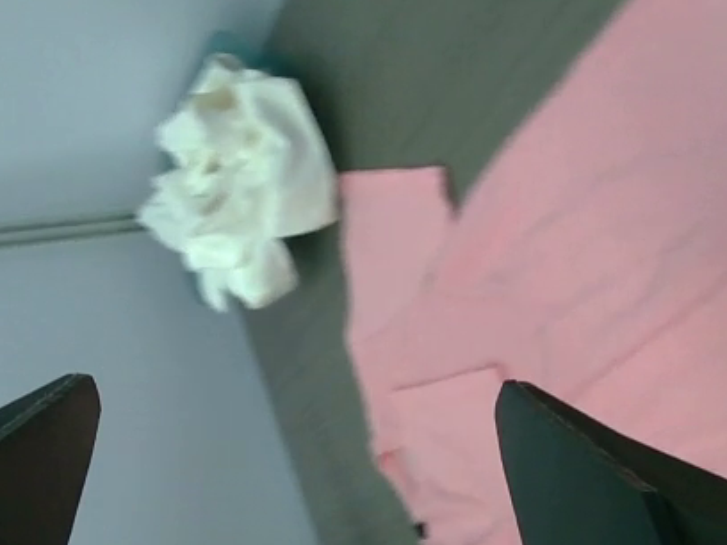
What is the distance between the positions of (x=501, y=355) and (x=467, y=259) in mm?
85

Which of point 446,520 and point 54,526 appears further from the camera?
point 446,520

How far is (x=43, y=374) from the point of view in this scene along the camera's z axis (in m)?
0.924

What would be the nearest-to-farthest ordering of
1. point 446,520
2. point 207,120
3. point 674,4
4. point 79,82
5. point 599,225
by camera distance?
point 674,4 < point 599,225 < point 446,520 < point 207,120 < point 79,82

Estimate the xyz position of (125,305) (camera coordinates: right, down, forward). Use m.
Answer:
(-0.357, 0.049, 1.021)

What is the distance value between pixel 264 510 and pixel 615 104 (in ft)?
2.425

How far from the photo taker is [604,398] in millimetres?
501

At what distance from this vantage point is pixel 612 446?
10.2 centimetres

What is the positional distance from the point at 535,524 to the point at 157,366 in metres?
0.940

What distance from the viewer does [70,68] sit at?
774mm

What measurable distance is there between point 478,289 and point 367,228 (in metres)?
0.169

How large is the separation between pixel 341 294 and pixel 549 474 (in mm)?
673

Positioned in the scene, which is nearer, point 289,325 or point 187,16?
point 187,16

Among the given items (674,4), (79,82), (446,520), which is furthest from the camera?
(79,82)

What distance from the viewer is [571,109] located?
48.9 centimetres

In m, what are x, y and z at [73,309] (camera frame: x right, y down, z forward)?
(-0.423, 0.053, 0.985)

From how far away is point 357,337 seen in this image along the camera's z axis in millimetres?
775

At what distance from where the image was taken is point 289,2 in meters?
0.794

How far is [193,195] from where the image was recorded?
874 mm

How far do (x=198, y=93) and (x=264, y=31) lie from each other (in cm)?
15.5

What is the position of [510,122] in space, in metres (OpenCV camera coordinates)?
(0.109, -0.113, 0.539)

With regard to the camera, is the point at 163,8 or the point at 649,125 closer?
the point at 649,125

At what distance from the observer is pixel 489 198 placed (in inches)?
22.38
